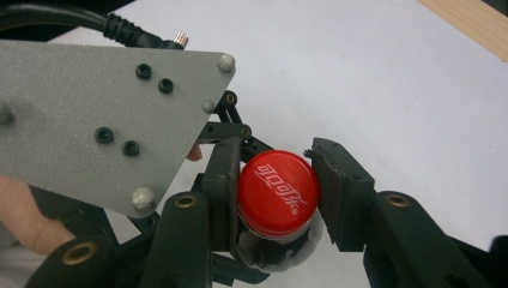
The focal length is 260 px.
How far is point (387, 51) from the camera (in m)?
0.34
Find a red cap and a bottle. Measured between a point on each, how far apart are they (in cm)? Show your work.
Red cap: pixel (277, 185), depth ≈ 10.2 cm
Bottle: pixel (280, 225), depth ≈ 9.8 cm
Gap across the image ≈ 1.4 cm
Depth gap = 10.2 − 9.8 = 0.4 cm
Distance = √(gap across the image² + depth gap²) = √(1.4² + 0.4²) = 1.5 cm
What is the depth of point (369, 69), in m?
0.33
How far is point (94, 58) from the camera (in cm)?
5.8
